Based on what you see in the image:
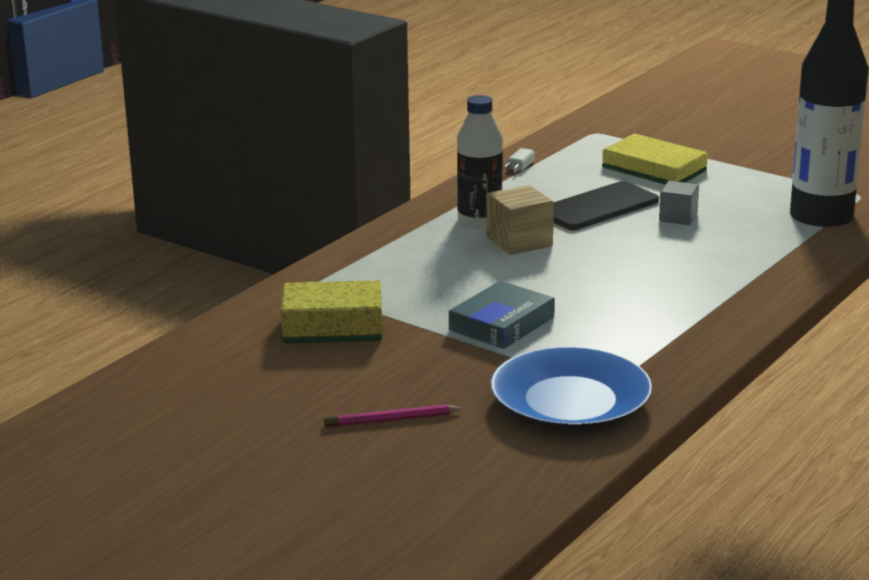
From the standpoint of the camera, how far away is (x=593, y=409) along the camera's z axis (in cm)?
167.3

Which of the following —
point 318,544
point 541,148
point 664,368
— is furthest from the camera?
point 541,148

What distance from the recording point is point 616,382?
171.1 centimetres

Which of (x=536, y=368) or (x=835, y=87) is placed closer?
(x=536, y=368)

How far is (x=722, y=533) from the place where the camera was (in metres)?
2.64

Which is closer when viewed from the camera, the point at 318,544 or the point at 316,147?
the point at 318,544

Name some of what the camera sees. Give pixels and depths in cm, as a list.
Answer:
- pencil (389, 415): 166.2 cm
- sponge (331, 312): 179.9 cm

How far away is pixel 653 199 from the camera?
2129 millimetres

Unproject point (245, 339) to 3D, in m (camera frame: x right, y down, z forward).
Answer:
(-0.197, 0.052, 1.824)

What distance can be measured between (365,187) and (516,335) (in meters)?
1.52

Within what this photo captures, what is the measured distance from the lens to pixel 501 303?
6.029 ft

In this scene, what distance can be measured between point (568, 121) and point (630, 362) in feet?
2.44

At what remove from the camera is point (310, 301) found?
1.81 m

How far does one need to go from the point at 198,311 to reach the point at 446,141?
1016 millimetres

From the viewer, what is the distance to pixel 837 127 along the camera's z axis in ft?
6.60

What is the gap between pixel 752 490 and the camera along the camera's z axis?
2.74 m

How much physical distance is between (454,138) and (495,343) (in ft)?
7.90

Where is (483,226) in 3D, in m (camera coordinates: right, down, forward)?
(0.059, -0.076, 2.071)
